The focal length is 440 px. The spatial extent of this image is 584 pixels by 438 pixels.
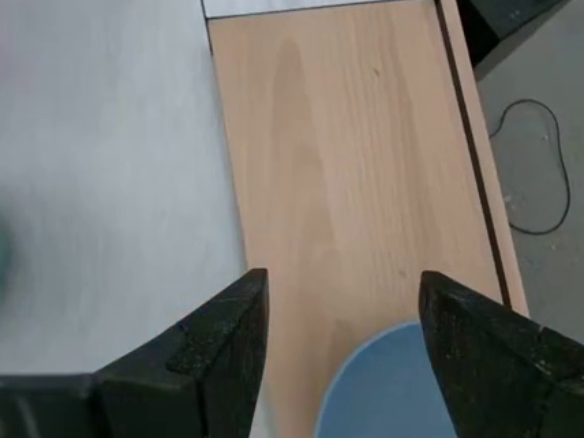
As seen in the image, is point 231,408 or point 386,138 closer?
point 231,408

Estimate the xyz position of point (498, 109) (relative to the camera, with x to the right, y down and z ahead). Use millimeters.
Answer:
(618, -326, 1293)

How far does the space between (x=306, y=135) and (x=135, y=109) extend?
16.1 centimetres

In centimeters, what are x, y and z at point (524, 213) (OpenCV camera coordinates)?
(67.2, -1.6, 125.0)

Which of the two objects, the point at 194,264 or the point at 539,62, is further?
the point at 539,62

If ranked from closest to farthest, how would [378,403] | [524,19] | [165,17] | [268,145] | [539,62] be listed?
[378,403] < [268,145] < [165,17] < [524,19] < [539,62]

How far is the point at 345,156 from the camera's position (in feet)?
1.179

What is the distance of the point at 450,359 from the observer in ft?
0.279

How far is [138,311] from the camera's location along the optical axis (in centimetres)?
37.2

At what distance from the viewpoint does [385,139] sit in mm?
364

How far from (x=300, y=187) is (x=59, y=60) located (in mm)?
254

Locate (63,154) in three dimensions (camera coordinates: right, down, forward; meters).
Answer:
(-0.199, -0.056, 0.389)

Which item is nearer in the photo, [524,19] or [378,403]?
[378,403]

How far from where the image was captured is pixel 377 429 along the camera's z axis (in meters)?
0.298

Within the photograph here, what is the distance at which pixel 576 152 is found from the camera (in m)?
1.291

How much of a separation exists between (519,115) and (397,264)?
1173 mm

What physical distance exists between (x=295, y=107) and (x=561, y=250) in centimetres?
118.2

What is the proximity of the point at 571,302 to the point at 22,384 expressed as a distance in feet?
4.753

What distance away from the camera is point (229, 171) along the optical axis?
15.70 inches

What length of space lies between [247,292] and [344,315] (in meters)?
0.259

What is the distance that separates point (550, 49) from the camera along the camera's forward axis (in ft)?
4.404

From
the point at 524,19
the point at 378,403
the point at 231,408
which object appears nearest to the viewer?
the point at 231,408

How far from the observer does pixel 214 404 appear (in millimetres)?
64
